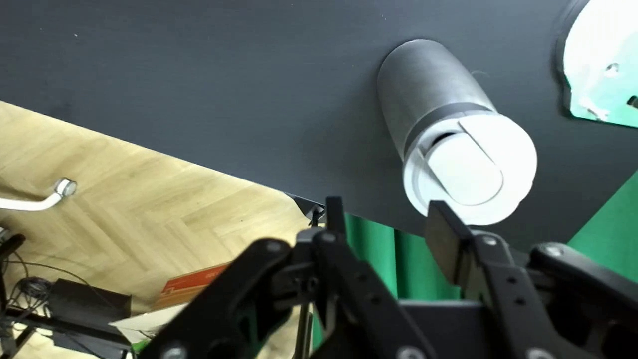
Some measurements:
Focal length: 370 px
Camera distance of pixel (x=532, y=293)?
approx. 0.092 m
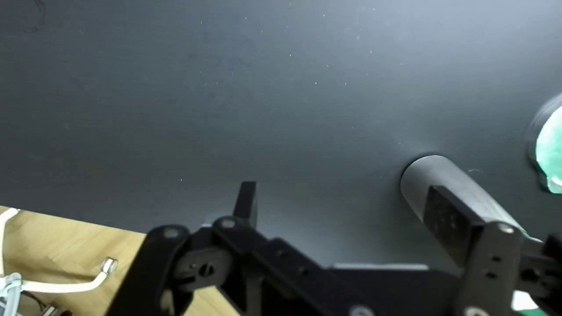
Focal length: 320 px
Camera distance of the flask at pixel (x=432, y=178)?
approx. 0.468 m
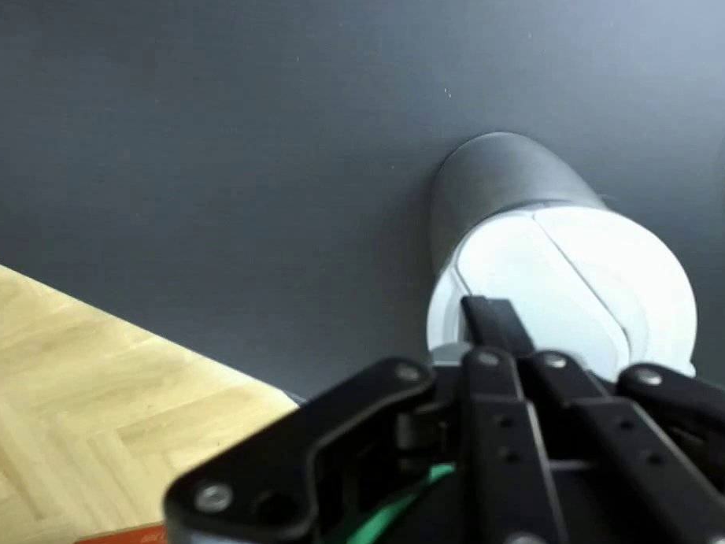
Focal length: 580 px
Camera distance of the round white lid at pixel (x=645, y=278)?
approx. 0.181 m
